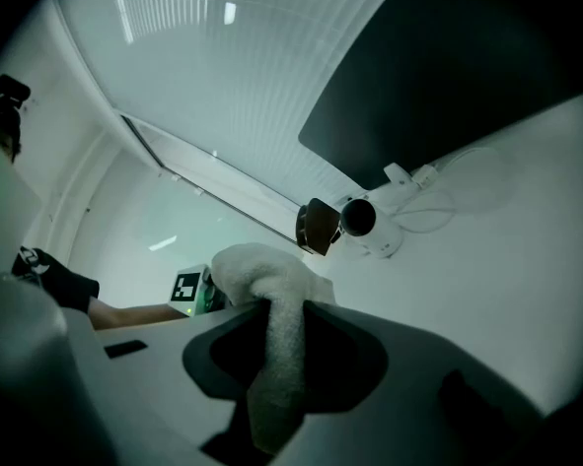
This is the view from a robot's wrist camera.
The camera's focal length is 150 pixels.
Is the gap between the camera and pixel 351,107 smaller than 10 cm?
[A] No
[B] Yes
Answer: A
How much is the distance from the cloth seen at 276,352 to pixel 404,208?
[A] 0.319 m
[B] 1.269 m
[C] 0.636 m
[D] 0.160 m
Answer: A
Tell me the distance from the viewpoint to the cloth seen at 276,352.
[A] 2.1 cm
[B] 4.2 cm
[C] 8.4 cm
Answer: C
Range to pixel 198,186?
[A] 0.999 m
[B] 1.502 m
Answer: B
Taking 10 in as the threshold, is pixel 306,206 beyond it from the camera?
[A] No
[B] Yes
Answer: B
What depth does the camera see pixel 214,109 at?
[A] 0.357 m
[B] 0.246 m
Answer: A
